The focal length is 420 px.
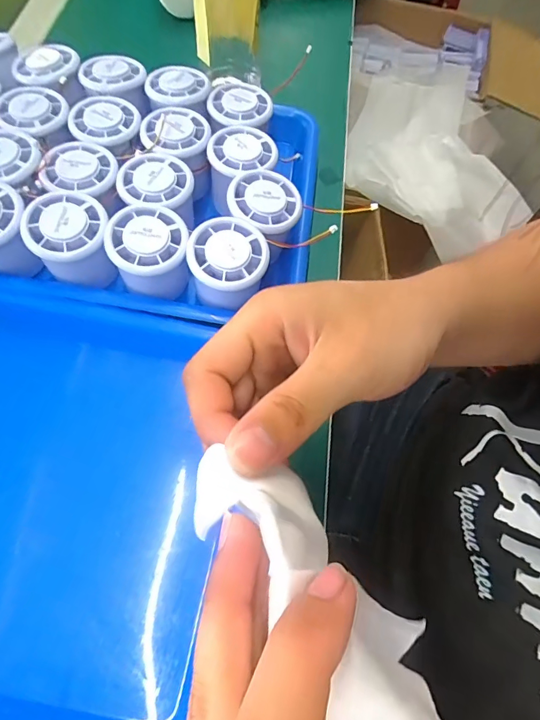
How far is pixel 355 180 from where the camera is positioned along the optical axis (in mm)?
786

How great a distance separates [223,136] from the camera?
339 millimetres

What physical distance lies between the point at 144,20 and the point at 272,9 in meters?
0.153

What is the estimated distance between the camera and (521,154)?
1050mm

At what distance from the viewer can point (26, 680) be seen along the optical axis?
0.229 meters

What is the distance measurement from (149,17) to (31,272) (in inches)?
15.41

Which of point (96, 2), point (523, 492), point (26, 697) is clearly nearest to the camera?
point (26, 697)

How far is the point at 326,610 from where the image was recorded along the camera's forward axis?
0.347ft

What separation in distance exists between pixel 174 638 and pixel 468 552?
19.2 centimetres

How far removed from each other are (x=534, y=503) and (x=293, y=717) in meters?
0.235

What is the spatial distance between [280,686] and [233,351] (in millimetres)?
115

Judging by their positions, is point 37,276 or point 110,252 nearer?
point 110,252

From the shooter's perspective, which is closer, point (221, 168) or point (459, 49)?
point (221, 168)

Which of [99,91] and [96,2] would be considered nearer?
[99,91]

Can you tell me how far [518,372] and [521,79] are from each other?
4.050 ft

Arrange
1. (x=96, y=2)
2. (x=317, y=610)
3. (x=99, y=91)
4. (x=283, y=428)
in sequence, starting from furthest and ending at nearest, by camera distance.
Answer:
(x=96, y=2)
(x=99, y=91)
(x=283, y=428)
(x=317, y=610)

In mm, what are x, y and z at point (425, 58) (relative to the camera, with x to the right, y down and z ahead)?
(438, -847, 1173)

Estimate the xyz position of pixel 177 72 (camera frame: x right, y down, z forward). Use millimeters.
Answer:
(-79, -247, 359)

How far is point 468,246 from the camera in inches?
29.01

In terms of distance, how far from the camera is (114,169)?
12.47 inches

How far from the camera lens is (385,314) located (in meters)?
0.181

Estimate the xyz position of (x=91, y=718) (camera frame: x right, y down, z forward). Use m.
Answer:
(-0.094, 0.188, 0.219)

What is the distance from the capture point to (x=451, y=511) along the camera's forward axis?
297mm
